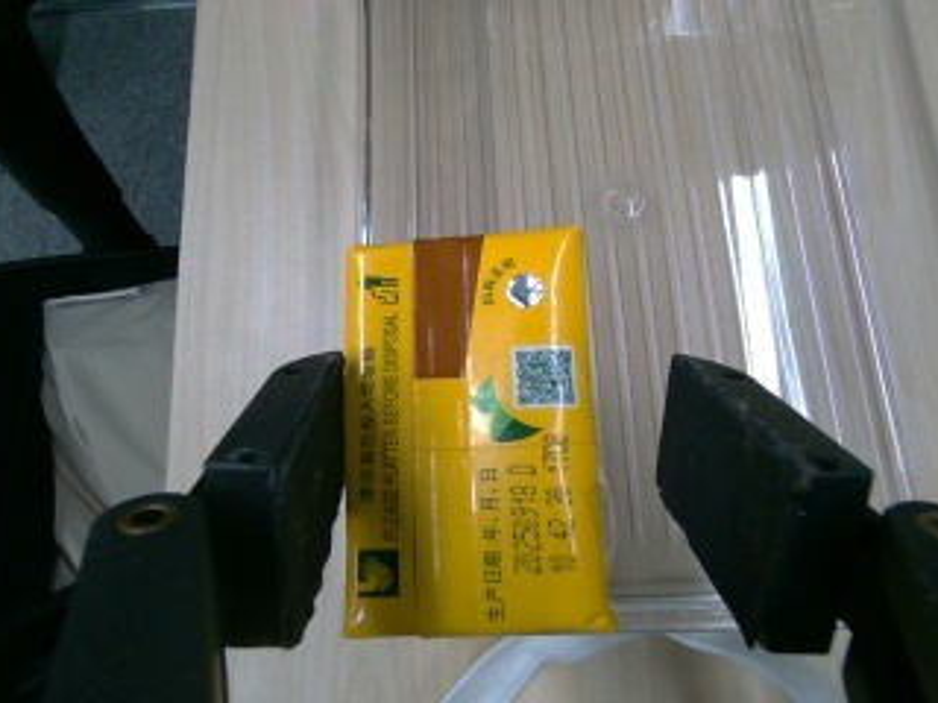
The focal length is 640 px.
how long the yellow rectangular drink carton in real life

6.1 cm

